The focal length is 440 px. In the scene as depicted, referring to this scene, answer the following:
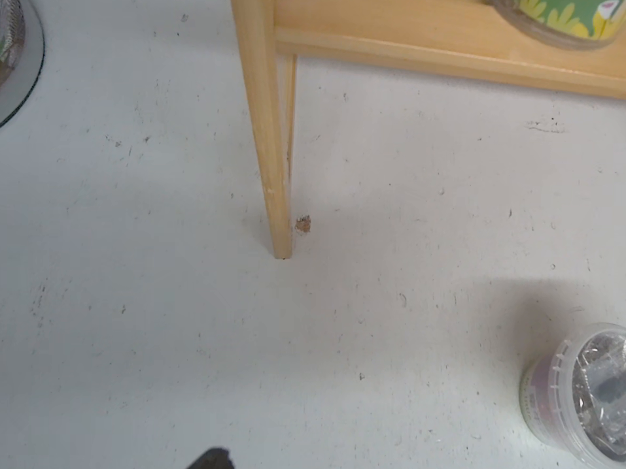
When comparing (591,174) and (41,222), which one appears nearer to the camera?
(41,222)

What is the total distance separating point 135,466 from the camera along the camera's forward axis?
0.25 meters

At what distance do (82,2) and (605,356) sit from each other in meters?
0.39

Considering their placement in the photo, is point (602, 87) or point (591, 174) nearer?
point (602, 87)

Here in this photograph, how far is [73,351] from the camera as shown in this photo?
0.26 meters

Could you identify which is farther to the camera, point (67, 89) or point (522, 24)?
point (67, 89)

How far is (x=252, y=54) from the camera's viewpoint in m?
0.11

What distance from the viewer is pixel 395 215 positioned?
29.3 centimetres

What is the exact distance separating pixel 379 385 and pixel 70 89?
253 millimetres

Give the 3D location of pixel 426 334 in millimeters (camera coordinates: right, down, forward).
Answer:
(72, 59, 269)

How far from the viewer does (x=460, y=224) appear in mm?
293

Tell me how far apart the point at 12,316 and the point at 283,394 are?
0.14m

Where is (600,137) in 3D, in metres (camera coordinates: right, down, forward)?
(0.243, -0.077, 0.323)

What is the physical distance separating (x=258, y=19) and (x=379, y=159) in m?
0.21

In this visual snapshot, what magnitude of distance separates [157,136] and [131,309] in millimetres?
101

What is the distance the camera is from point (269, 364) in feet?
0.86

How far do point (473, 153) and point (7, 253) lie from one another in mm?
286

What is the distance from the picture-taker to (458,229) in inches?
11.49

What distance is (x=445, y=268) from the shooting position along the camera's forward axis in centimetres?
28.2

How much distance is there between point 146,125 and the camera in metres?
0.30

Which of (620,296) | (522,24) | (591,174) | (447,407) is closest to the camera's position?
(522,24)

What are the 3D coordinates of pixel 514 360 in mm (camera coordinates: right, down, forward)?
(130, 77, 266)

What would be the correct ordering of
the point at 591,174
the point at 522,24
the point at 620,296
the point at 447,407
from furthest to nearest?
the point at 591,174, the point at 620,296, the point at 447,407, the point at 522,24
